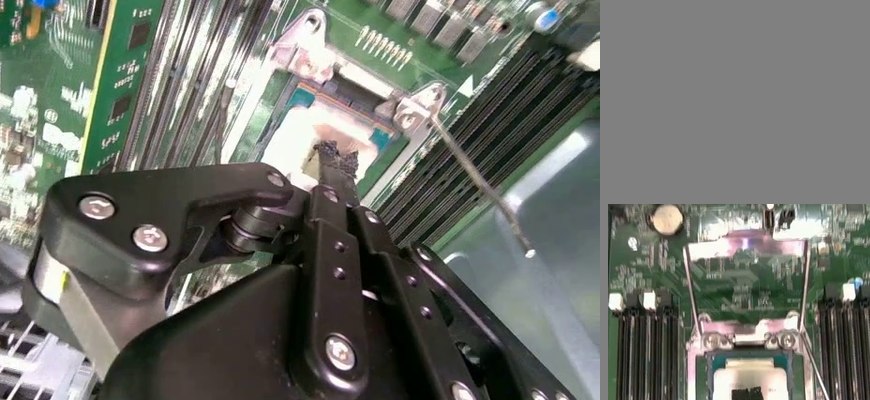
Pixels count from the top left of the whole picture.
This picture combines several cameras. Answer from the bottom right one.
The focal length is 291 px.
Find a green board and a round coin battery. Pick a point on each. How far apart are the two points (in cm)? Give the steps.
Green board: pixel (638, 273), depth ≈ 18.8 cm
Round coin battery: pixel (667, 218), depth ≈ 18.7 cm
Offset in the image plane ≈ 4.1 cm
Depth offset = 18.8 − 18.7 = 0.1 cm
Straight-line distance = √(offset in the image plane² + depth offset²) = √(4.1² + 0.1²) = 4.1 cm
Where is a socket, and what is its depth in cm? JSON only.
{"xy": [695, 387], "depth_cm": 17.4}
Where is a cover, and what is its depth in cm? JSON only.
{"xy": [746, 244], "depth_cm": 18.1}
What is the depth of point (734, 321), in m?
0.181
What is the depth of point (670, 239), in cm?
19.1
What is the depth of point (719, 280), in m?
0.186
